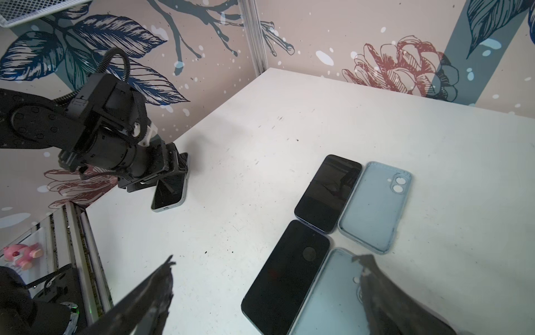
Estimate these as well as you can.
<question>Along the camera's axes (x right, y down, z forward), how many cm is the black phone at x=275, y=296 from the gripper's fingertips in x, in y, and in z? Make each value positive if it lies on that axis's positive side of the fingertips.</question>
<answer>1.4, 11.9, 16.6</answer>
